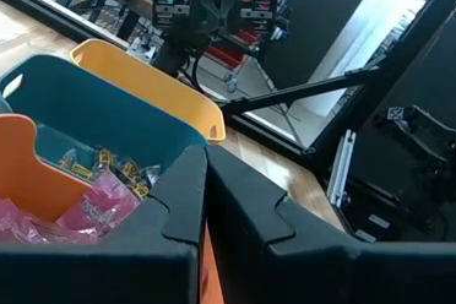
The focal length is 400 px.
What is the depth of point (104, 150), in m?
0.45
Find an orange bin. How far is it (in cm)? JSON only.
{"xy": [4, 171], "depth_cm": 28.4}
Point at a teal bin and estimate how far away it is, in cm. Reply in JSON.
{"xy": [88, 115], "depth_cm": 43.7}
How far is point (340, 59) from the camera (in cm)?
409.8
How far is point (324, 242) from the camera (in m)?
0.06
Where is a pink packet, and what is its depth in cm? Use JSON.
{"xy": [108, 204], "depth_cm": 31.0}
